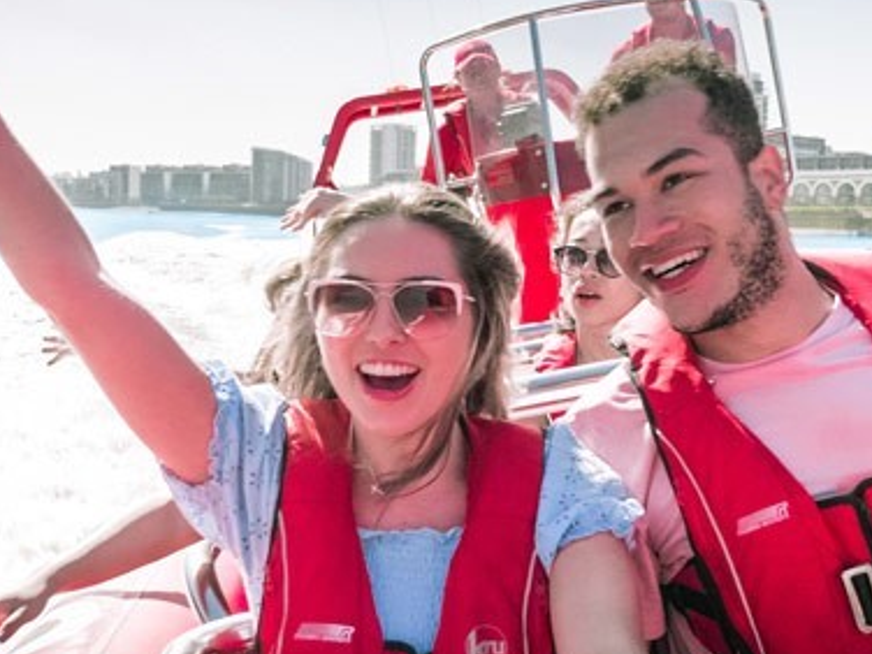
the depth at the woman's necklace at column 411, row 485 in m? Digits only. 1.24
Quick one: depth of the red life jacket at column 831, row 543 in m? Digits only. 1.21
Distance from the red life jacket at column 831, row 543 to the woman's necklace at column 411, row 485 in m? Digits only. 0.43
